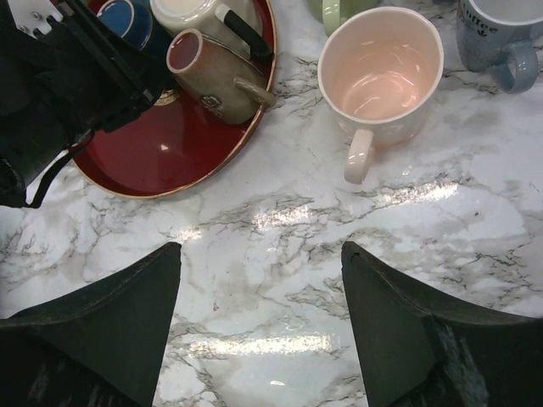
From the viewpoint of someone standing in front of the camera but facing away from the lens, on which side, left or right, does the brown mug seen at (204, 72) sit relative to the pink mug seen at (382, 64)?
Left
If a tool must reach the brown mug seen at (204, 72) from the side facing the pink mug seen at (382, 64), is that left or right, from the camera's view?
Right
